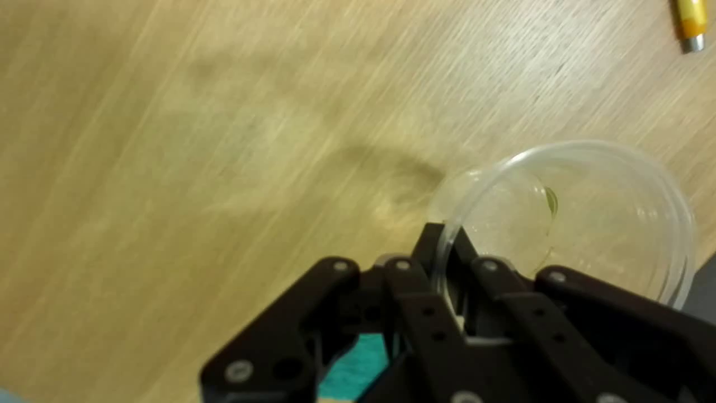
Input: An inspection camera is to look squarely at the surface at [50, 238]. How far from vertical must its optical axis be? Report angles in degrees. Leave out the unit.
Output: 0
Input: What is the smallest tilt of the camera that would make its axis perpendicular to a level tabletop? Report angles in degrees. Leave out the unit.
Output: 17
